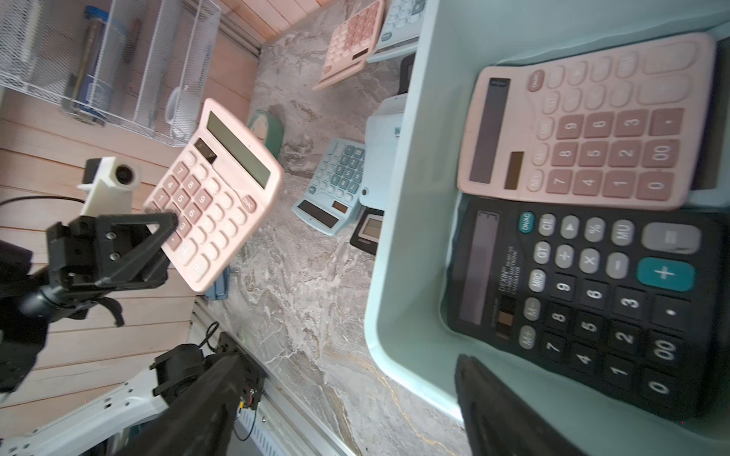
Q: find the forward offset of the pink calculator near (219,186) from the fingertips along the gripper's pointing direction
Measure in inches. Leave out the unit.
A: 7.0
Q: How big is the sideways gap from the hand to the pink calculator near (219,186), and which way, in inches? Leave out the unit. Count right as positive.
A: -5.2
Q: How far must the arm move sideways so the gripper is aligned with the black calculator near (584,288), in inches? Leave out the unit. Use signs: + is right.
A: 6.6
Q: By how much should the gripper move forward to bring its tips level with the black calculator near (584,288), in inches? Leave out the unit.
A: 3.3
Q: From the tips of the fingers, how far forward along the approach axis is the pale teal storage box near (475,34), in inches? Leave out the unit.
A: 8.2
